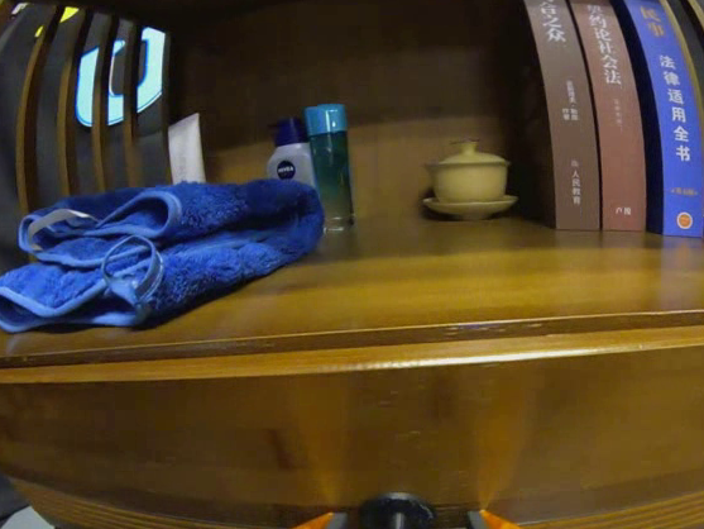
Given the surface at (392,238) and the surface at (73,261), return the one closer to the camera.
surface at (73,261)
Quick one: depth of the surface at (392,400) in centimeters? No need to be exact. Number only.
10
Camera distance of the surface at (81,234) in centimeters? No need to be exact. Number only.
21
